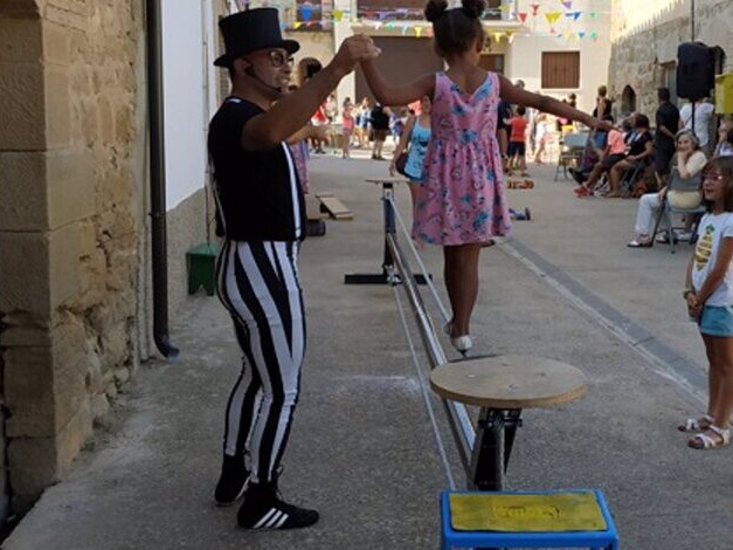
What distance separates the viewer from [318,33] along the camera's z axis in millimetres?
37202

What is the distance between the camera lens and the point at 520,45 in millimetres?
36138

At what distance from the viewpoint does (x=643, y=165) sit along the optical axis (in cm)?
1572

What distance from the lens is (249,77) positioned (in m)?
3.69

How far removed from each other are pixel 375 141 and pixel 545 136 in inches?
173

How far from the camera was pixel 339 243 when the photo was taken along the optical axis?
11.1m

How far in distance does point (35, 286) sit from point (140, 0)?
7.80 feet

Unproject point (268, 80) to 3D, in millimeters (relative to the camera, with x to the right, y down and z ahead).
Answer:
(-321, -642, 3683)

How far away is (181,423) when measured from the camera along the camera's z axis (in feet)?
16.4

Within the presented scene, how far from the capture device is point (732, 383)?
4.52 meters

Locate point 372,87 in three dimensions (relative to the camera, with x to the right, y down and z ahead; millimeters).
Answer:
(24, -712, 4201)

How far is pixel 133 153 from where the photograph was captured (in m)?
5.84

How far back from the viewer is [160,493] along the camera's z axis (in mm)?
4132

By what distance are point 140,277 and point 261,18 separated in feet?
8.58

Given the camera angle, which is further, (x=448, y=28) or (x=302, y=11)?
(x=302, y=11)

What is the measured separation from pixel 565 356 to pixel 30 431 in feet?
10.4

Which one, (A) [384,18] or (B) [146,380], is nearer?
(B) [146,380]

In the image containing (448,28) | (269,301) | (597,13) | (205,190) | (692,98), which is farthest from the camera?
(597,13)

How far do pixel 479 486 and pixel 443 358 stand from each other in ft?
3.60

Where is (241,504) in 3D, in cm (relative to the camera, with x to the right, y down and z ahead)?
(-43, 79, 387)

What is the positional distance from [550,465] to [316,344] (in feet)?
7.97

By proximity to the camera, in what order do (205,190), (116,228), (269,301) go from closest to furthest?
(269,301)
(116,228)
(205,190)

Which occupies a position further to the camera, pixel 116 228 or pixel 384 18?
pixel 384 18
